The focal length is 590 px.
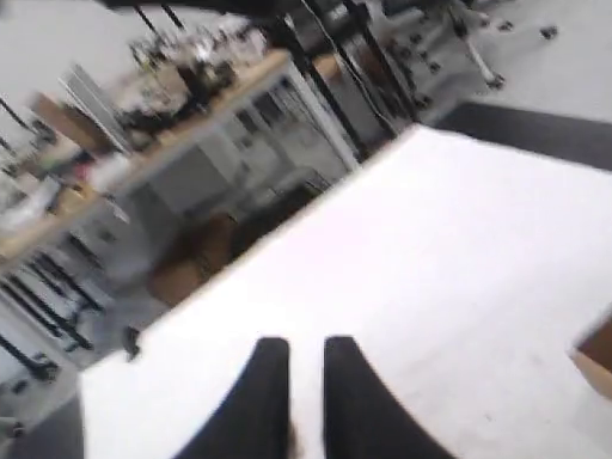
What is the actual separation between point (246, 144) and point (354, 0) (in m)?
1.688

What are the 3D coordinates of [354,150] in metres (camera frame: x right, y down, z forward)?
(0.186, -0.305, 2.233)

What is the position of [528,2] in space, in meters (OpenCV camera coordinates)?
(1.166, -1.185, 3.058)

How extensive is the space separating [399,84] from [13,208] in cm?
165.4

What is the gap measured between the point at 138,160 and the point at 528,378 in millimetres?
1603

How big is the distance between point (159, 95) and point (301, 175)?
821mm

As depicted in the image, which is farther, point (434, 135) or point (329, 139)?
point (329, 139)

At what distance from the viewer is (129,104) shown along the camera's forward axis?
2.843 m

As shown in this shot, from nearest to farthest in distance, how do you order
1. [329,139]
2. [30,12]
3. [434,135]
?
[434,135], [329,139], [30,12]

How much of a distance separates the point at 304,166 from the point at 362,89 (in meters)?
0.606

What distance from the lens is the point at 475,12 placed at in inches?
117.21

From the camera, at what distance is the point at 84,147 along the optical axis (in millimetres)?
2241

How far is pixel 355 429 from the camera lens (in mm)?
83

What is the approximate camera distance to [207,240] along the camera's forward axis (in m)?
2.381

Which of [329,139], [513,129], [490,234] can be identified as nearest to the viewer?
[490,234]

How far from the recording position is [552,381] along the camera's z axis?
1.371 ft

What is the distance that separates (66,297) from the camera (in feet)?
10.570

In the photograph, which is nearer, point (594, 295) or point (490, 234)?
point (594, 295)

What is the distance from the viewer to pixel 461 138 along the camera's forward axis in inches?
30.47

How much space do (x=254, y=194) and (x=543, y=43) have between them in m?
1.572

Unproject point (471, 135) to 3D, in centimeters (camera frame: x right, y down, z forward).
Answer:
(21.9, -12.4, 77.1)

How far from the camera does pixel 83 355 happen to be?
9.272ft
